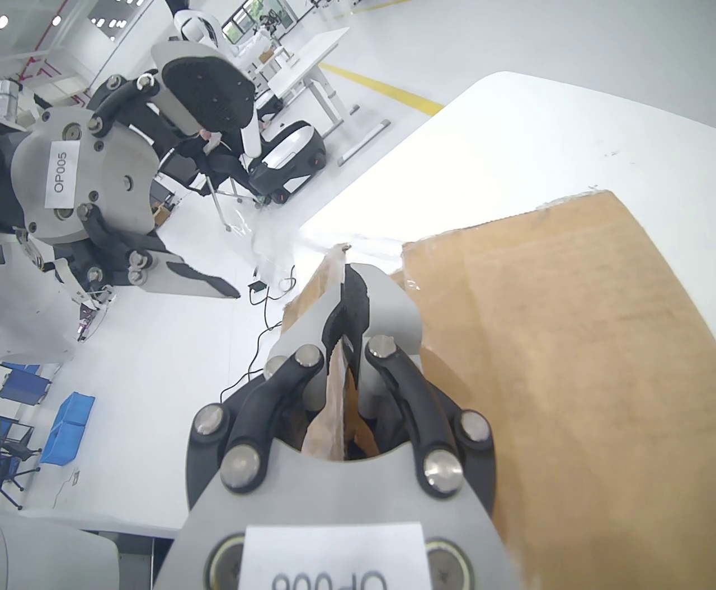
- measured depth of the surface at (x=118, y=407): 2.19 metres.
- measured depth of the surface at (x=76, y=44): 3.88 metres.
- measured depth of the surface at (x=157, y=510): 1.37 metres.
- measured depth of the surface at (x=320, y=196): 1.98 metres.
- measured depth of the surface at (x=80, y=479): 2.05 metres.
- measured depth of the surface at (x=619, y=131): 0.31 metres.
